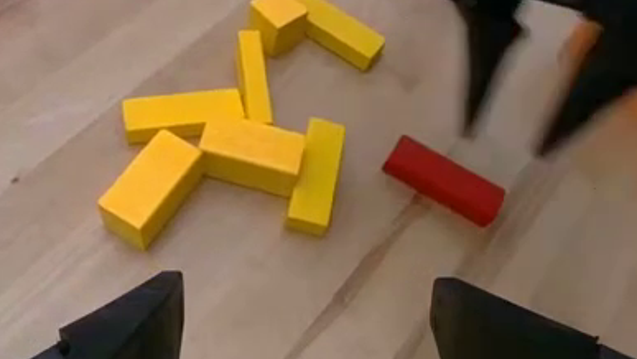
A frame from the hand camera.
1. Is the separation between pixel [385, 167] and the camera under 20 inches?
yep
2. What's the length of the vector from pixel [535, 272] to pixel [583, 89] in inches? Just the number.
4.7
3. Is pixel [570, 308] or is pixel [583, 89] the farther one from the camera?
pixel [570, 308]
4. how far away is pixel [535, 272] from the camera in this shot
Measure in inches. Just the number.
13.7
